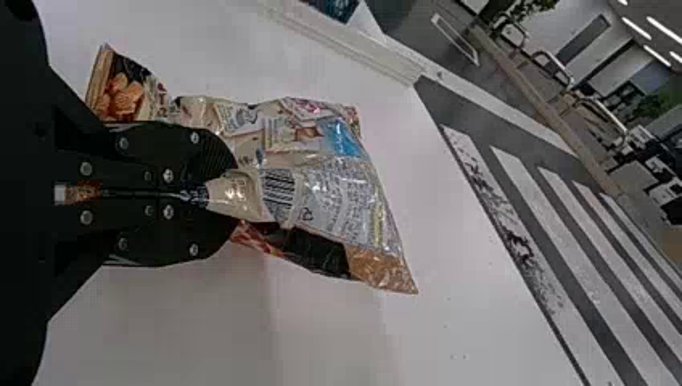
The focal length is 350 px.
Find the depth of the surface at column 488, row 89.
A. 5.00 m
B. 10.20 m
Answer: A
How far off is the surface at column 464, row 139 from the surface at column 620, row 34?
A. 8.53 m
B. 12.35 m
Answer: B
Next, the distance between the surface at column 488, row 89 and the surface at column 205, row 343.
A. 40.28 m
B. 20.70 m
C. 5.46 m
D. 10.63 m
Answer: C
Could you tell me how far apart the surface at column 660, row 187 and the surface at column 328, row 319 really are?
A. 4.51 m
B. 9.23 m
C. 18.89 m
Answer: B
Which one is closer to the lens, the surface at column 328, row 319 or the surface at column 620, row 34, in this image?
A. the surface at column 620, row 34
B. the surface at column 328, row 319
Answer: B
Determine whether the surface at column 465, row 142 is located at a distance greater than 1.7 m from the camera.
A. Yes
B. No
Answer: A
Does the camera see the surface at column 660, row 187 from a shorter distance than the surface at column 205, row 343?
A. No
B. Yes
Answer: A
Find out if the surface at column 464, row 139 is farther than 5.1 m from the camera
A. No
B. Yes
Answer: A
